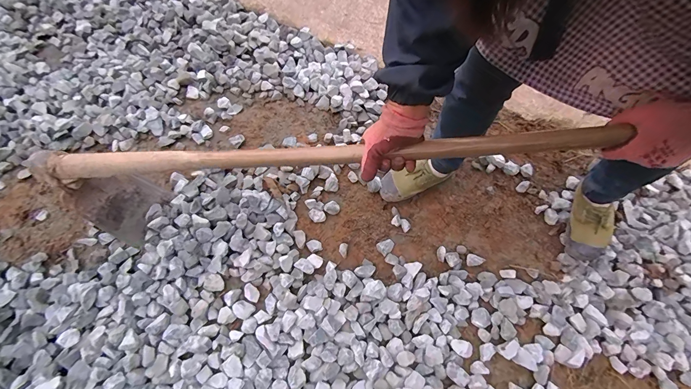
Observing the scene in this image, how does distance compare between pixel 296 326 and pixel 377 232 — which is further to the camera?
pixel 377 232

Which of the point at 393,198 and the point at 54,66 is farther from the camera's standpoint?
the point at 54,66

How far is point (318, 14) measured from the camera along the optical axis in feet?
3.467

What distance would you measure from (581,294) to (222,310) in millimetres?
843

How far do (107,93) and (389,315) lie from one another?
959 millimetres

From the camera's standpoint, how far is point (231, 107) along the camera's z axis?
0.925 meters

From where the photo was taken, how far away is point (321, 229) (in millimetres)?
811

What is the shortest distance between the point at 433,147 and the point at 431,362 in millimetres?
488

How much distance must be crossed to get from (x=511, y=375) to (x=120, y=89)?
1.231 meters

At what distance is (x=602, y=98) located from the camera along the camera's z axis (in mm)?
479

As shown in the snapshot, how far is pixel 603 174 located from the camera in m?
0.741

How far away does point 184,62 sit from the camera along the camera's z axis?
0.950m

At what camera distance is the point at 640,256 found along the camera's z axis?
782mm

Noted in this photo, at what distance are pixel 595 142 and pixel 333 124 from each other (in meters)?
0.633

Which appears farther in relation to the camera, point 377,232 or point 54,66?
point 54,66

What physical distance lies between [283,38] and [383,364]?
956 millimetres

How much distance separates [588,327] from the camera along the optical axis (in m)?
0.720

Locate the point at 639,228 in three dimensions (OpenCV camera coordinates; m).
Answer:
(0.764, 0.089, 0.818)

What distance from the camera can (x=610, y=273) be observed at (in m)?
0.760

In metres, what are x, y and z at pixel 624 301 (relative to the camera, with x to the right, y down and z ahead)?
(0.651, 0.249, 0.737)

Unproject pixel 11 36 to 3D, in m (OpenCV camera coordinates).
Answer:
(-0.999, -0.472, 0.945)

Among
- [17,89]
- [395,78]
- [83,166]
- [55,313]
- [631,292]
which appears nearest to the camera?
[395,78]

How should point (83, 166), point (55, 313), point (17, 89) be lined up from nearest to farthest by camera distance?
point (83, 166)
point (55, 313)
point (17, 89)
